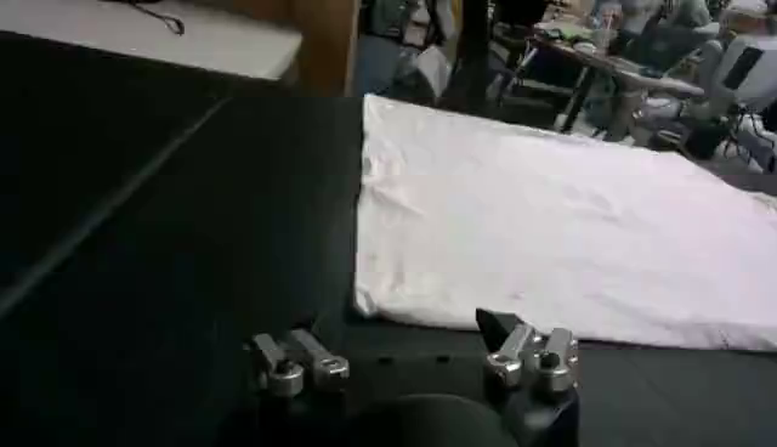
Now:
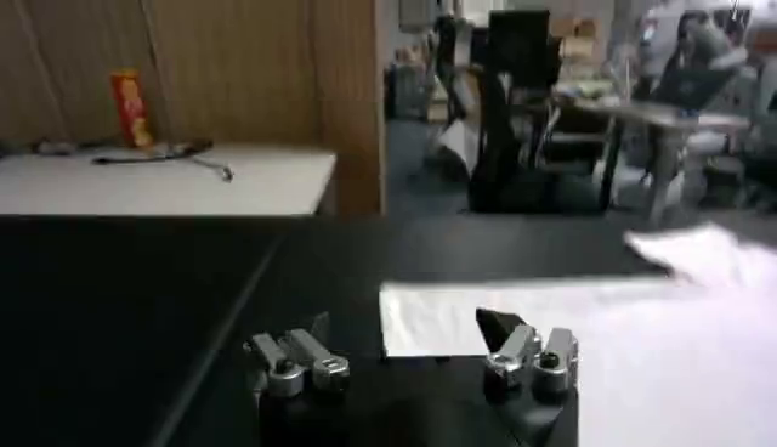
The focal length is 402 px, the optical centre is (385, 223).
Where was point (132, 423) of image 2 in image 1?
[51, 212]
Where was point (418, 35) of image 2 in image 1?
out of view
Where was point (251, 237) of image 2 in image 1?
[200, 85]
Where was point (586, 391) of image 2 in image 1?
[510, 252]
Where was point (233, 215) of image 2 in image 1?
[182, 63]
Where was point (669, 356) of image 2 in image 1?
[587, 239]
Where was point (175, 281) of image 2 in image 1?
[109, 106]
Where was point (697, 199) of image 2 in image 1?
hidden
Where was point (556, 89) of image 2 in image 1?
[538, 26]
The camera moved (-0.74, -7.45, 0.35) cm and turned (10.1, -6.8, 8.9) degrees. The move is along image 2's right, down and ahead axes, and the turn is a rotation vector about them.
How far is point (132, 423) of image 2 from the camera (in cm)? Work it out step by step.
In image 1: (51, 212)
Lens distortion: small
Corrected for the turn = (51, 212) rotated by (-10.1, 6.8, -8.9) degrees = (126, 326)
Disparity in y = 326 - 423 = -97 px
Pixels from centre = 326 - 223 = 103 px
Depth = (focal length · move down - pixels from centre · move ahead) / disparity = (402 · (-7.45) - 103 · 0.35) / (-97) = (-2994.9 - 36.05) / (-97) = -3030.95 / (-97) = 31.2 cm
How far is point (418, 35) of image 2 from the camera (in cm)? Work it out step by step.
In image 1: out of view, so can't triangulate
Depth ≈ 635.4 cm
